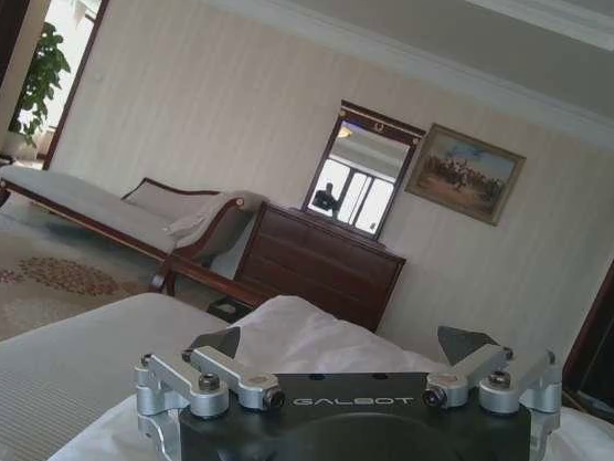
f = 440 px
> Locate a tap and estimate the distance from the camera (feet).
I can't answer that: there isn't a tap in the photo.
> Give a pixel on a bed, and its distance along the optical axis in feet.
<294, 318>, 4.9 feet
